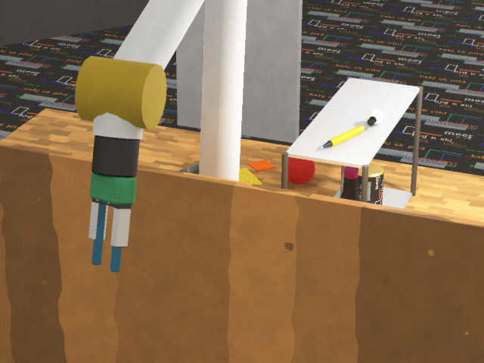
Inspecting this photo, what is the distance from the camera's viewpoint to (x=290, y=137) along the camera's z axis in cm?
500.5

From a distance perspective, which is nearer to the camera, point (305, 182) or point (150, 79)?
point (150, 79)

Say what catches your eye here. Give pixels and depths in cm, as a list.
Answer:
- tile [262, 165]: 321.8 cm

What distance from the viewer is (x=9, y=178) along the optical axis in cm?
242.5

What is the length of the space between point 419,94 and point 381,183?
23.0cm

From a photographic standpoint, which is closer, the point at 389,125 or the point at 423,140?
the point at 389,125

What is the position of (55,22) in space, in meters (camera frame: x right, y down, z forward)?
(-0.905, -0.773, 6.143)

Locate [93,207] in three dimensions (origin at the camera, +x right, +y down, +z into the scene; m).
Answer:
(-0.242, 0.043, 2.062)

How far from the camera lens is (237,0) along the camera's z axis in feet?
7.864

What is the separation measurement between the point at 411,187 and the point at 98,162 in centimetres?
124.0

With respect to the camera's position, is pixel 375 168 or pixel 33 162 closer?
pixel 33 162

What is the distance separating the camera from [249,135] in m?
5.070

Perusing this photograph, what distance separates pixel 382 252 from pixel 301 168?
0.905m

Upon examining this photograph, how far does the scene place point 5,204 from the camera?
96.64 inches

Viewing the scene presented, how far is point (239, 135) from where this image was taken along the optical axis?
2.505 meters

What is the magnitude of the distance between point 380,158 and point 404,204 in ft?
6.194

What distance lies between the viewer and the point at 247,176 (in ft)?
10.147

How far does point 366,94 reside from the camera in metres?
2.911
